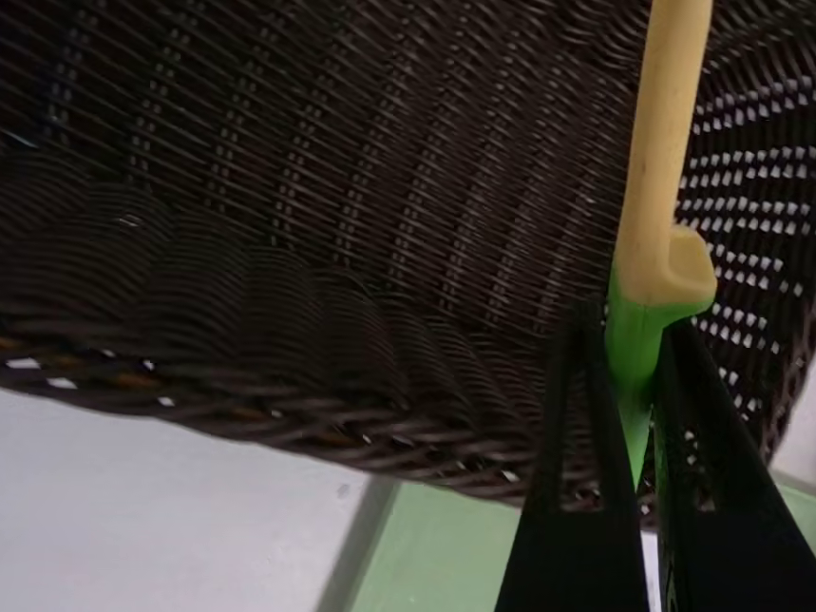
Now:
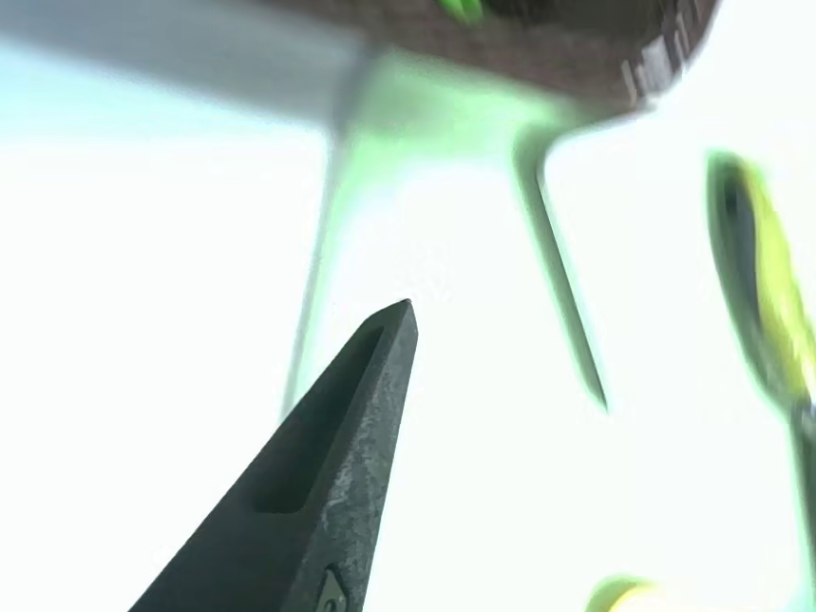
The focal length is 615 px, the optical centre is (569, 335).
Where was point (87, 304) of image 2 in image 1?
[97, 611]
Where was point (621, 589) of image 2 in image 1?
out of view
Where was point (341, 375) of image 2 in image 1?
on the gripper
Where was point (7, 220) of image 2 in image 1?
[31, 527]
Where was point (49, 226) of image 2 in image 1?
[77, 531]
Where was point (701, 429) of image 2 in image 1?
out of view
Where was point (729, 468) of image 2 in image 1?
out of view
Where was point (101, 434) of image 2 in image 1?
out of view
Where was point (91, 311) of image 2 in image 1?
out of view
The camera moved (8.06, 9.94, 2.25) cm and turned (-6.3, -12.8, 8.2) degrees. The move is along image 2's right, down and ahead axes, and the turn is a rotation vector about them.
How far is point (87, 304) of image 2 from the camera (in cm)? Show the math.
In image 1: (97, 611)
Lens distortion: small
Without the rotation = (97, 611) rotated by (6.3, 12.8, -8.2) degrees = (331, 551)
Disparity in y = 551 − 304 = 247 px
Pixels from centre = 551 − 335 = 216 px
Depth = (focal length × move down − pixels from centre × move ahead) ÷ disparity = (615 × 9.94 − 216 × 2.25) ÷ 247 = (6113.1 − 486) ÷ 247 = 5627.1 ÷ 247 = 22.8 cm
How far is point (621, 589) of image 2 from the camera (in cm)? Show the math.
In image 1: out of view, so can't triangulate
Depth by eye ≈ 31.5 cm
